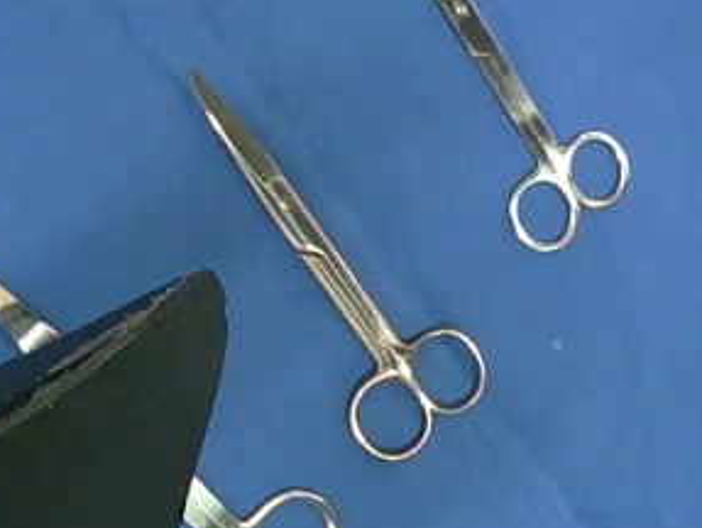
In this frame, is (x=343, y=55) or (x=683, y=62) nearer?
(x=343, y=55)

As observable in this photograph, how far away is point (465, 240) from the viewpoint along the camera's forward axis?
0.322 metres

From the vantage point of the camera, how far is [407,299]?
31.6cm

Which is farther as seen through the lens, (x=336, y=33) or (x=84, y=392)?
(x=336, y=33)

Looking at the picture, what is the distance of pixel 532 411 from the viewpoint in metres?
0.330

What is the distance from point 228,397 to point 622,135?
165 mm

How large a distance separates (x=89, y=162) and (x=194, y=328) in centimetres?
15.9

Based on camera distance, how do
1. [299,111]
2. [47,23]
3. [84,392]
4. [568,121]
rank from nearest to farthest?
1. [84,392]
2. [47,23]
3. [299,111]
4. [568,121]

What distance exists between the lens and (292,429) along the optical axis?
30.5 cm

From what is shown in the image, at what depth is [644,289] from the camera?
0.344 metres

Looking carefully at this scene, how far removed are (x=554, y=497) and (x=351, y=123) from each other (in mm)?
145

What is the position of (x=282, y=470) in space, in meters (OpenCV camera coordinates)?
(-0.019, 0.062, 0.304)

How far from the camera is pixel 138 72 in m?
0.290

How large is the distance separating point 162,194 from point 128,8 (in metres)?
0.055

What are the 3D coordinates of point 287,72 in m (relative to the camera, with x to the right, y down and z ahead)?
(-0.019, -0.060, 0.303)

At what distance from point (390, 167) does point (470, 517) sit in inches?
4.65

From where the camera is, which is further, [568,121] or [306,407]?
[568,121]

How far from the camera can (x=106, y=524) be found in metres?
0.115

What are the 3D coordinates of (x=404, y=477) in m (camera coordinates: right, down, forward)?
(0.018, 0.068, 0.315)

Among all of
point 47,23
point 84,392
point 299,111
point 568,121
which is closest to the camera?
point 84,392

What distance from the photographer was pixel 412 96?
1.038 ft

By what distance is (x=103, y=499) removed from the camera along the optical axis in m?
0.114

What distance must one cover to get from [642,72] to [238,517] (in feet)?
0.679
